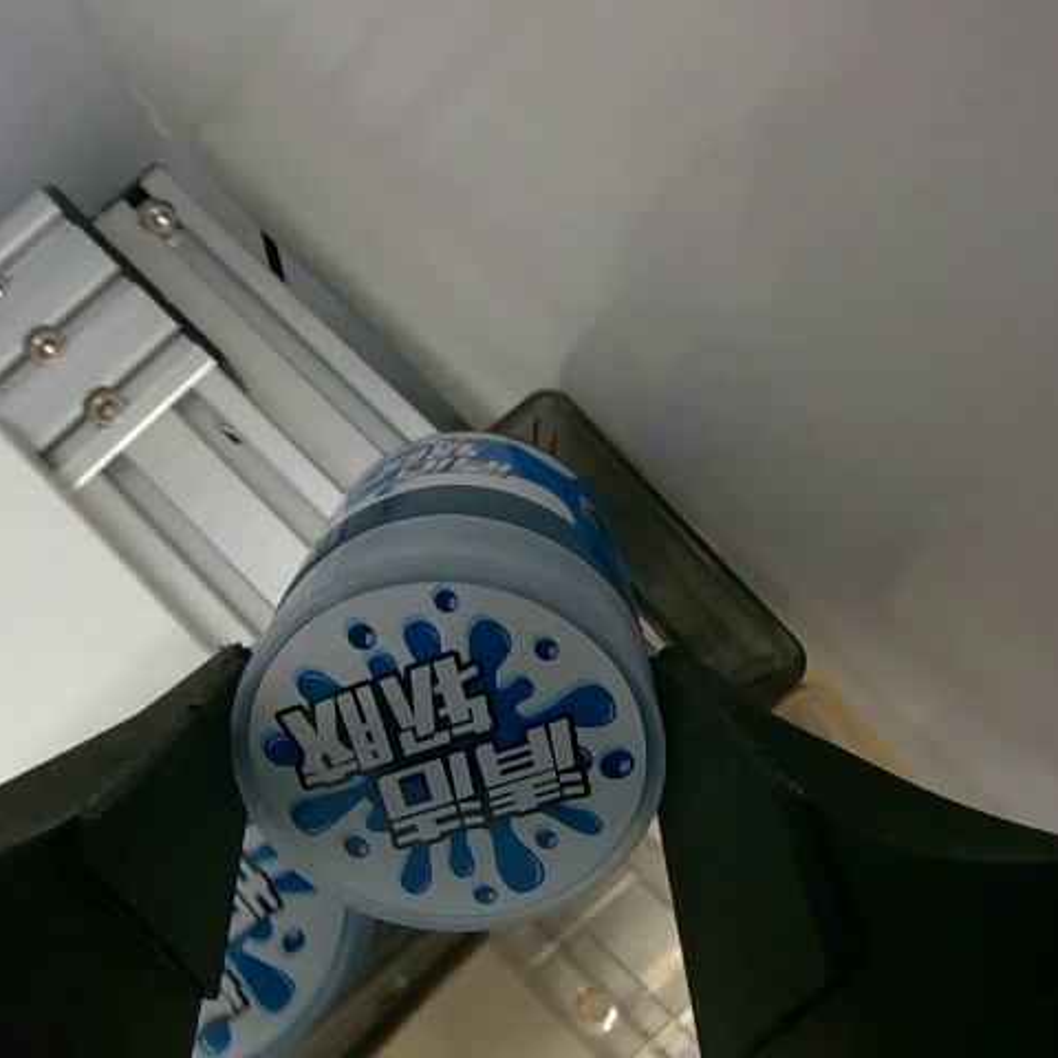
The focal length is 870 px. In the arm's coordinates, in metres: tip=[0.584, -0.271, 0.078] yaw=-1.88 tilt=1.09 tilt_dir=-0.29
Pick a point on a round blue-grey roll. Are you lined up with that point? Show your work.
Round blue-grey roll: pixel (455, 752)
Spot straight below the gripper: (453, 665)
Error right in the picture ≈ 0.001 m
Error up in the picture ≈ -0.014 m
Picture right, in the arm's axes = (cos(yaw), sin(yaw)) = (cos(-1.88), sin(-1.88)) = (-0.304, -0.953)
Picture up, in the arm's axes = (-sin(yaw), cos(yaw)) = (0.953, -0.304)
Move = error right × picture right + error up × picture up = 0.001 × (-0.304, -0.953) + (-0.014) × (0.953, -0.304) = (-0.014, 0.003) m
Target = tip + move = (0.584, -0.271) + (-0.014, 0.003) = (0.570, -0.268) m
Length of the move = √((-0.014)² + 0.003²) = 0.014 m
Lined up (within 0.02 m)? 0.014 < 0.02, so yes
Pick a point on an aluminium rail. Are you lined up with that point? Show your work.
Aluminium rail: pixel (82, 355)
Spot straight below the gripper: (453, 665)
Error right in the picture ≈ -0.123 m
Error up in the picture ≈ 0.109 m
Picture right, in the arm's axes = (cos(yaw), sin(yaw)) = (cos(-1.88), sin(-1.88)) = (-0.304, -0.953)
Picture up, in the arm's axes = (-sin(yaw), cos(yaw)) = (0.953, -0.304)
Move = error right × picture right + error up × picture up = -0.123 × (-0.304, -0.953) + 0.109 × (0.953, -0.304) = (0.141, 0.084) m
Target = tip + move = (0.584, -0.271) + (0.141, 0.084) = (0.725, -0.187) m
Length of the move = √(0.141² + 0.084²) = 0.164 m
Lined up (within 0.02 m)? 0.164 ≥ 0.02, so no
